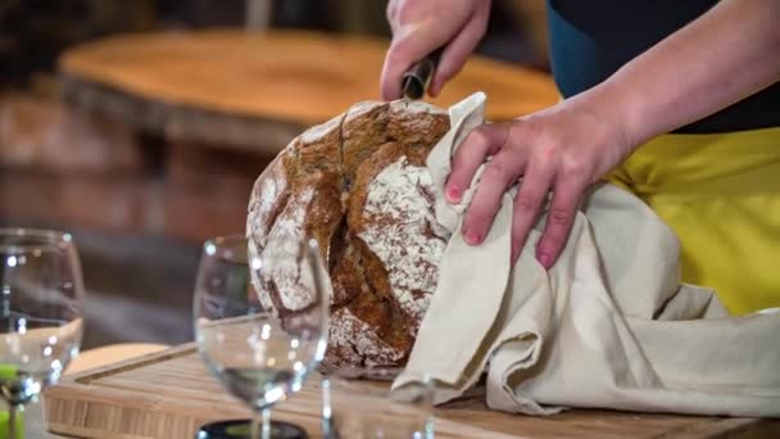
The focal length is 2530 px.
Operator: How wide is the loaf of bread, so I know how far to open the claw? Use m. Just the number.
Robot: 0.24
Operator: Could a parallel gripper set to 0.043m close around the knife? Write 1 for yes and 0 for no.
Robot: 1
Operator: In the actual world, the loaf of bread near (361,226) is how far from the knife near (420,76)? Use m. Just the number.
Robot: 0.32
